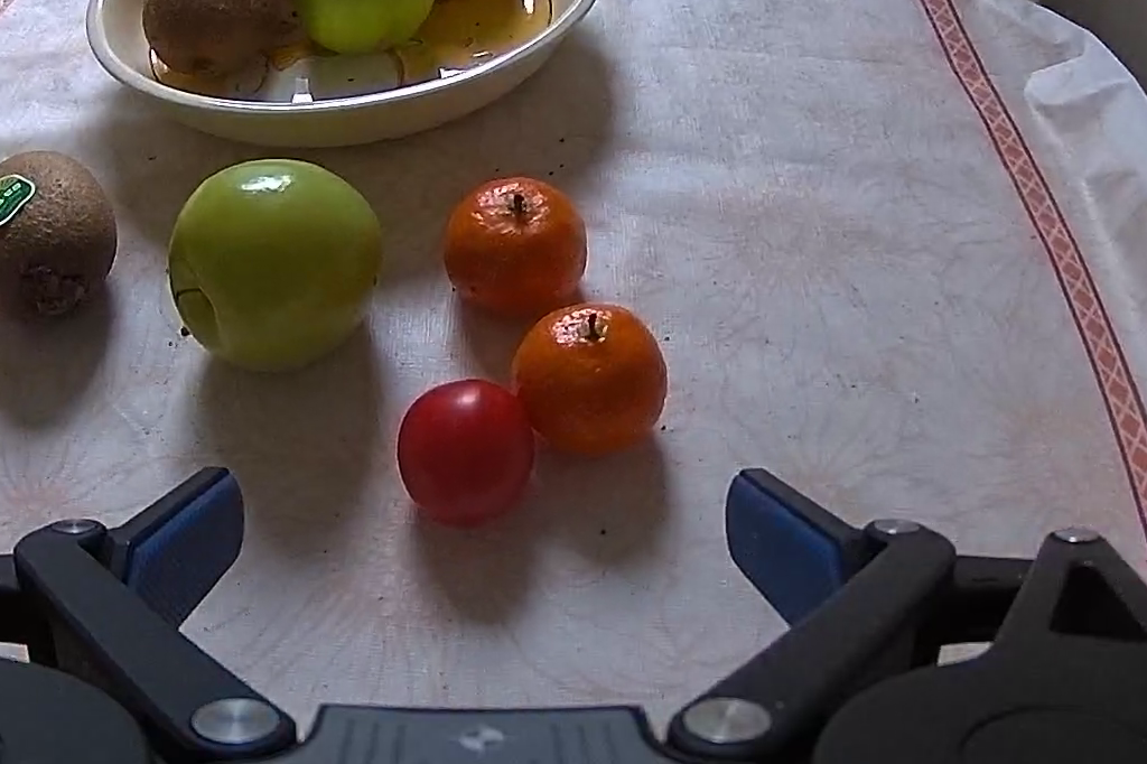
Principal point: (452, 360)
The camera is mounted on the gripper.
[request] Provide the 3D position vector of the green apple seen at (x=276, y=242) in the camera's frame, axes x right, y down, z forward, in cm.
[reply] [-4.7, -0.9, 19.3]
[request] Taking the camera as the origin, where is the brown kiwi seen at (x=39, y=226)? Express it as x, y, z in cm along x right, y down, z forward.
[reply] [-12.2, -1.5, 21.1]
